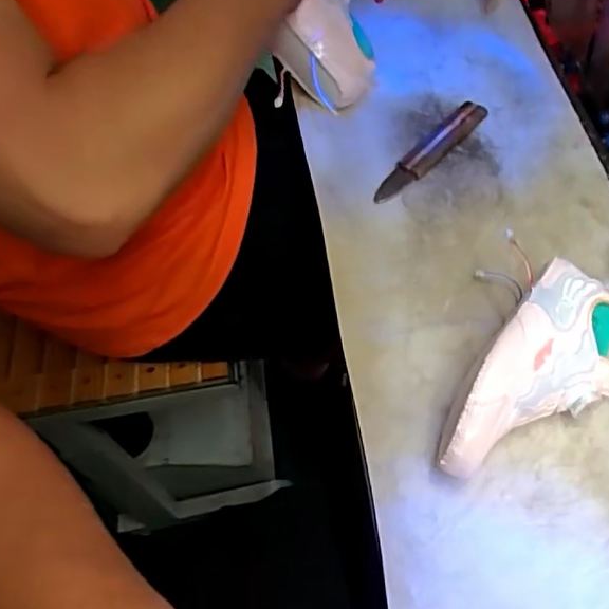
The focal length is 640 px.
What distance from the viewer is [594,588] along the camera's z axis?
0.380 m

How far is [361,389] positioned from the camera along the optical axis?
1.568 feet

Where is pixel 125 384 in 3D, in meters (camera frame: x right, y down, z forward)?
(-0.193, 0.090, 0.811)

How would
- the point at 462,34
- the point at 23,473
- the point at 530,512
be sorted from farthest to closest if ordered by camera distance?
the point at 462,34 → the point at 530,512 → the point at 23,473

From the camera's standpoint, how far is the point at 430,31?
751mm

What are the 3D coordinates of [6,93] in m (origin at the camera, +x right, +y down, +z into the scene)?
(-0.156, -0.118, 0.400)

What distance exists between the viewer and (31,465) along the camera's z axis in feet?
1.222

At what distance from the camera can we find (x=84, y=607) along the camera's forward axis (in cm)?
30.2

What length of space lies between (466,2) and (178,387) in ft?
1.896

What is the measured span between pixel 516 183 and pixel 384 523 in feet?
1.111

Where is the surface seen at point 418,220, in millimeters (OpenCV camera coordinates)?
(107, -78, 576)

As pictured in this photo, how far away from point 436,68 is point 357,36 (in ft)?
0.356

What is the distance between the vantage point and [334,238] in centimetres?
57.1

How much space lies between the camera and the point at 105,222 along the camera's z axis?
0.433 metres

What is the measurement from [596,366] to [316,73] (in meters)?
0.405

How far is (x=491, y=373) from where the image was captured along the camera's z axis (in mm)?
394

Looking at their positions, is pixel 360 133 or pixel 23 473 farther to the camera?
pixel 360 133

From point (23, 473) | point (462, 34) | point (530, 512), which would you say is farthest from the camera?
point (462, 34)

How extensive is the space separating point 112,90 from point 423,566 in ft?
1.161

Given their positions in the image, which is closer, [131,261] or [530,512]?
[530,512]

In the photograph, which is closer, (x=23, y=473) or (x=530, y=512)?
(x=23, y=473)

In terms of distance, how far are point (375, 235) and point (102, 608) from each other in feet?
1.188

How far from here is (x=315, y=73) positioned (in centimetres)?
64.9
